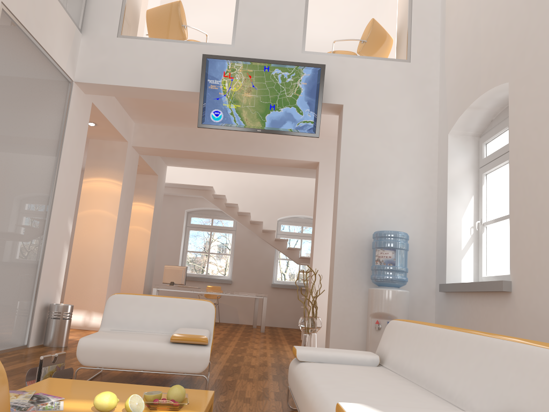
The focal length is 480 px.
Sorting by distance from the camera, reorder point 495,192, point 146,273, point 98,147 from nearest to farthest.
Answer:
point 495,192 < point 98,147 < point 146,273

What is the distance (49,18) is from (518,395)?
5.16 metres

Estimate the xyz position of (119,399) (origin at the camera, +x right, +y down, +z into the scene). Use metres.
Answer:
(-0.80, 1.00, 2.46)

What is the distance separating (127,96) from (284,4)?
222 centimetres

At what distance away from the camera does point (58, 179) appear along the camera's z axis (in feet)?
17.5

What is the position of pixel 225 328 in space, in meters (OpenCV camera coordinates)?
(-0.99, 2.48, 9.61)

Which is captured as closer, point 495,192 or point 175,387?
point 175,387

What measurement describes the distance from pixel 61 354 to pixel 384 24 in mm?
4946

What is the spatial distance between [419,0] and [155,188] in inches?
247

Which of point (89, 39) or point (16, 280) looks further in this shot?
point (89, 39)

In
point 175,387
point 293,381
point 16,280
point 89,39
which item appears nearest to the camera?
point 175,387

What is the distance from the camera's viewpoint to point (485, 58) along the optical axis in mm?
4396

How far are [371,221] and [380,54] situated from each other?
2.03 metres

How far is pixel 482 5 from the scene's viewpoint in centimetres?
457

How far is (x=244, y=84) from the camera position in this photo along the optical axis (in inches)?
211

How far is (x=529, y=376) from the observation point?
1570mm

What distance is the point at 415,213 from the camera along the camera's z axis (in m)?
5.34

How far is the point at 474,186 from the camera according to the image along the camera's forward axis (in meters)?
5.09

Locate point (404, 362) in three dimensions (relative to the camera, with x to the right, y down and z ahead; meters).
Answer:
(0.73, 0.88, 2.68)

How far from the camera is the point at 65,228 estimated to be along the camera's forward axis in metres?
5.64

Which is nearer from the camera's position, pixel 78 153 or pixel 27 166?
pixel 27 166

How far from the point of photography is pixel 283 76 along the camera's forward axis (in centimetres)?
536

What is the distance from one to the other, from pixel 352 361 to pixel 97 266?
546 cm
